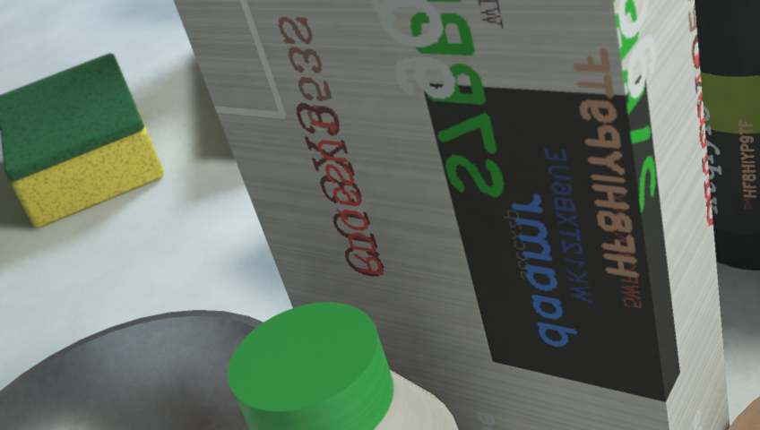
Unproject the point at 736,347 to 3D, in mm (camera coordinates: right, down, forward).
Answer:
(108, 40, 305)

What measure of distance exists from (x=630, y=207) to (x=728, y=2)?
0.412ft

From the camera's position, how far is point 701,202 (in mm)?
215

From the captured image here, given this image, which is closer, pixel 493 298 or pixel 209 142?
pixel 493 298

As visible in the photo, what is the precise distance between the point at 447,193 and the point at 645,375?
5.7 cm

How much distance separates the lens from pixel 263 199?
0.245 meters

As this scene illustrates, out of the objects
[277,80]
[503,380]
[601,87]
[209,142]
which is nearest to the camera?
[601,87]

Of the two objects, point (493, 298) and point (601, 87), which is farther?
point (493, 298)

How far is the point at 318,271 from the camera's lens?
9.88 inches

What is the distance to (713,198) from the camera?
1.061ft

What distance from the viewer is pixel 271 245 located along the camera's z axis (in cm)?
25.5

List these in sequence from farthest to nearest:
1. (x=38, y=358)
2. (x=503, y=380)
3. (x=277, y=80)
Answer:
1. (x=38, y=358)
2. (x=503, y=380)
3. (x=277, y=80)

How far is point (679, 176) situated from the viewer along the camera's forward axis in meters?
0.201

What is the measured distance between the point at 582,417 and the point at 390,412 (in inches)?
2.26

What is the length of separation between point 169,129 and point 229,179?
0.079m

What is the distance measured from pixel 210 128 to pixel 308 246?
28.7cm

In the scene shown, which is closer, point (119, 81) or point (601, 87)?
point (601, 87)

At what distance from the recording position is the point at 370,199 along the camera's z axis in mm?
224

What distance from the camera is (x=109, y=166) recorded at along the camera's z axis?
18.66 inches

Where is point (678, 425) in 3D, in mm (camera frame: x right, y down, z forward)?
(66, 47, 222)

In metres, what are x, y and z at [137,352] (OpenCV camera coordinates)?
(-0.078, 0.044, 0.325)

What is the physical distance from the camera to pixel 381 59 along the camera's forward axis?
7.76 inches

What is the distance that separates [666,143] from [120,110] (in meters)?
0.344
